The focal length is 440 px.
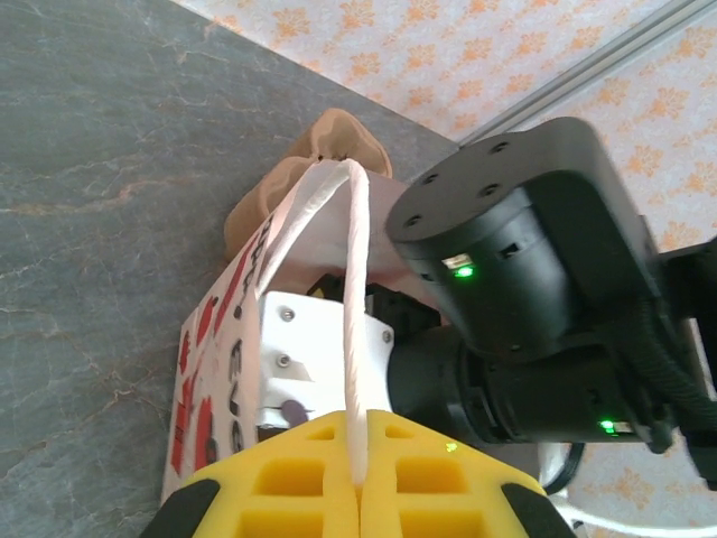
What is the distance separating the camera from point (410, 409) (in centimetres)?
20.0

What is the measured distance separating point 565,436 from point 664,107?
2.528 feet

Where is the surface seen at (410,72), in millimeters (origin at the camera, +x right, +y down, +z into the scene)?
(98, -337, 748)

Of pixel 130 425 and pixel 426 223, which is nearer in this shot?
pixel 426 223

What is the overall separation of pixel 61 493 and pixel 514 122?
0.91m

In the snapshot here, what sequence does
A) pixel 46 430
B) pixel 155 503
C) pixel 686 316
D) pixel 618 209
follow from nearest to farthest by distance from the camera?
pixel 618 209, pixel 686 316, pixel 46 430, pixel 155 503

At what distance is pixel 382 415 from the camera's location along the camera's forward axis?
87mm

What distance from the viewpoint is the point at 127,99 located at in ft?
1.45

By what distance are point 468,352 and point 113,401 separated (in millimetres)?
290

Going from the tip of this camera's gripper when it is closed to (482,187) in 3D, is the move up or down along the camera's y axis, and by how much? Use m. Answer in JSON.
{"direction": "up", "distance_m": 0.059}

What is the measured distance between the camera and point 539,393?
16.3 cm

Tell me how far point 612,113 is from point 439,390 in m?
0.79

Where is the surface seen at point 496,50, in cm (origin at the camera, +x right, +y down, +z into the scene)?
(24.2, -36.8, 73.6)

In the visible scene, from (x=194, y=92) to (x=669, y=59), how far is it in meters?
0.74

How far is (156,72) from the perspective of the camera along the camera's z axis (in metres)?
0.48

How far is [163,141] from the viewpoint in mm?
453

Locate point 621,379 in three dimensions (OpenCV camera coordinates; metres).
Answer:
(0.088, 0.036, 0.144)

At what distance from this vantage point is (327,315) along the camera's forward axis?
196mm

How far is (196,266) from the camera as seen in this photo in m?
0.43

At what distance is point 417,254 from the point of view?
0.451ft

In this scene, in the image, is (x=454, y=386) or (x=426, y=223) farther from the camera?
(x=454, y=386)

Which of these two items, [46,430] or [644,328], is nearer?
[644,328]

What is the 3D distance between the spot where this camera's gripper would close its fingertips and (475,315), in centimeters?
6.8

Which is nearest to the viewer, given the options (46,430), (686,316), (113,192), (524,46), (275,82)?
(686,316)

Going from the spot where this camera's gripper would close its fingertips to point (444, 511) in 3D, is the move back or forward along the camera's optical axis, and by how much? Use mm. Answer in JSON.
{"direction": "back", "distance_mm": 36}

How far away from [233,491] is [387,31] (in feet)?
2.36

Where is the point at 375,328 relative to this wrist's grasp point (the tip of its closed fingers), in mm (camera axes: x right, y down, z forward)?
(10, -6, 123)
